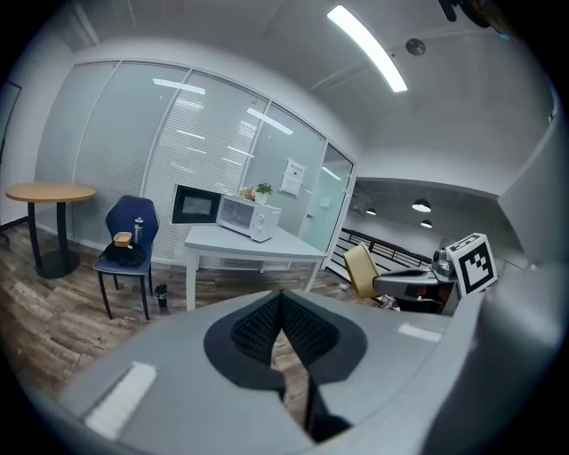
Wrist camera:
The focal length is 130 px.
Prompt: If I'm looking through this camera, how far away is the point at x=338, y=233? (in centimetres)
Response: The point at x=338, y=233 sits 281.4 cm from the camera.

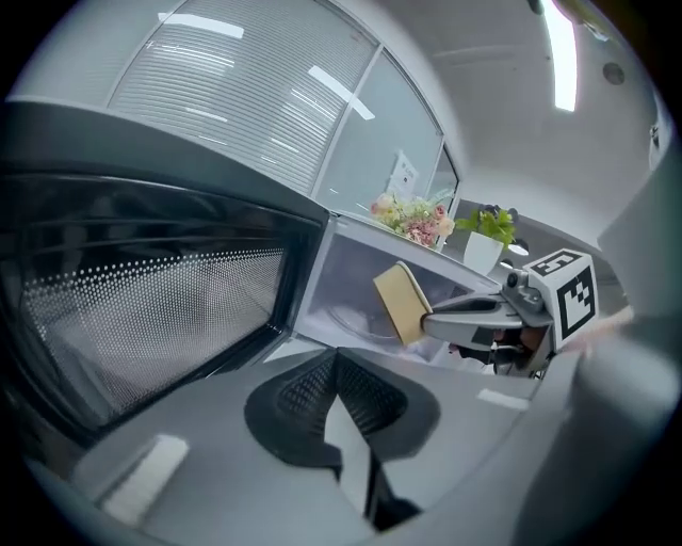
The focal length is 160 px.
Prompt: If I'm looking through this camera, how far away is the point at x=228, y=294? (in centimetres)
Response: The point at x=228, y=294 sits 12.6 cm from the camera.

